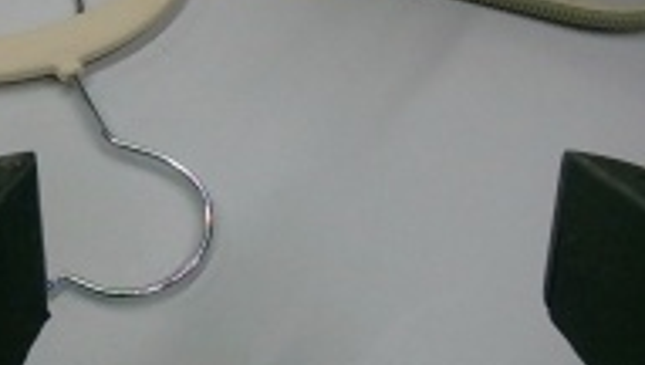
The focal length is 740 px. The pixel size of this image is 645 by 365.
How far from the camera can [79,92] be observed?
0.225 metres

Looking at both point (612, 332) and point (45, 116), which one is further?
point (45, 116)

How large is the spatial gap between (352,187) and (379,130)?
0.027 m

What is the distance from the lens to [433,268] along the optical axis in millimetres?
218

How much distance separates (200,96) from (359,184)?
5.8cm

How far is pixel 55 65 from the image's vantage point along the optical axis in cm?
22.4

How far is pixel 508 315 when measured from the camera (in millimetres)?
214

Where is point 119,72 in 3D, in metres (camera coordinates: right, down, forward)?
(-0.067, -0.036, 0.233)

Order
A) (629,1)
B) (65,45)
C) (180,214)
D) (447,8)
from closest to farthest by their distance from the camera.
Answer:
(180,214)
(65,45)
(447,8)
(629,1)

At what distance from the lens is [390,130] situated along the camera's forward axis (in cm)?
24.6

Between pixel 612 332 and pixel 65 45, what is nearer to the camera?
pixel 612 332

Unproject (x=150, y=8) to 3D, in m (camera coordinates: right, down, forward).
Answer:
(-0.061, -0.062, 0.252)

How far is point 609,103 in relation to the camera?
27.7 centimetres

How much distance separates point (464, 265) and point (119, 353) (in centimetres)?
10.1

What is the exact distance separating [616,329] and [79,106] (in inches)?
6.92

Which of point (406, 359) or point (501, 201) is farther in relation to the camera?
point (501, 201)

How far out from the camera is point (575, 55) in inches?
11.38

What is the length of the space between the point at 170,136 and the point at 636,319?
161 millimetres

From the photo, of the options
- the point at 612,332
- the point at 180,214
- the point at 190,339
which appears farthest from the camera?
the point at 180,214

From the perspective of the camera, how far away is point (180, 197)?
211 mm

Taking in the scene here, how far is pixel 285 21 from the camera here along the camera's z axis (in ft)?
0.872

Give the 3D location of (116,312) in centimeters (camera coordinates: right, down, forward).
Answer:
(-5.3, 3.3, 18.6)

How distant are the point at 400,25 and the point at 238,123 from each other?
82 mm
